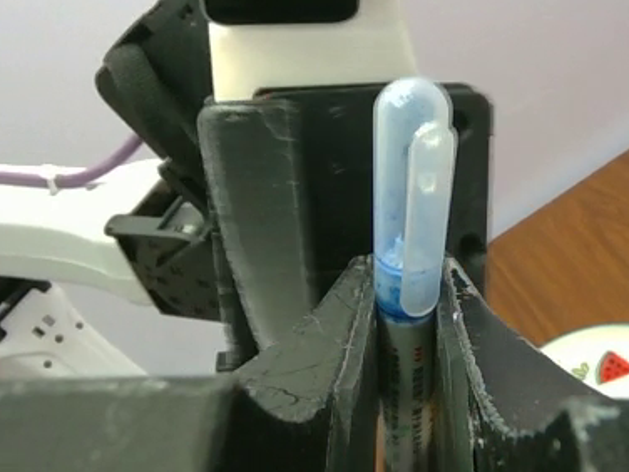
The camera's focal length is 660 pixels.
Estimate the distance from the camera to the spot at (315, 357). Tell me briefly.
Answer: Depth: 3.6 in.
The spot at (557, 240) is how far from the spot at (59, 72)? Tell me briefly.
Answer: Around 22.1 in, point to point.
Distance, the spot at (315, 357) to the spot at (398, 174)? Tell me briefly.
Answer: Estimated: 1.2 in.
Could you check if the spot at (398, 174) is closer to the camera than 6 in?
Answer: Yes
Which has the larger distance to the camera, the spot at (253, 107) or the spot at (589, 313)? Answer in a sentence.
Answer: The spot at (589, 313) is farther.
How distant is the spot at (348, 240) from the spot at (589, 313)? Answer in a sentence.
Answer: I get 20.6 in.
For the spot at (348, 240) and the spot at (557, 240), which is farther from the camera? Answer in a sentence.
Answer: It would be the spot at (557, 240).
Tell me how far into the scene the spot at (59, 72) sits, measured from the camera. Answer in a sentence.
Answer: It's roughly 27.1 in from the lens.
